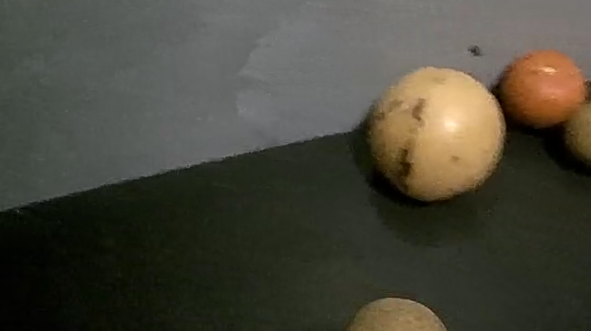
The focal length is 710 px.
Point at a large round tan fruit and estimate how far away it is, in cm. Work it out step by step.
Position in the image: (437, 126)
Edges: (390, 87), (484, 181)
Size in pixels = sqrt((484 - 390)^2 + (181 - 87)^2) = 133 px
Physical size: about 4.5 cm
Depth = focal length * physical size / size in pixels = 710 * 4.5 / 133 = 24.0 cm
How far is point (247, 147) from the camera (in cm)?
26.2
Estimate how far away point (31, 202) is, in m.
0.245
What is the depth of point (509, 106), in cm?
26.9
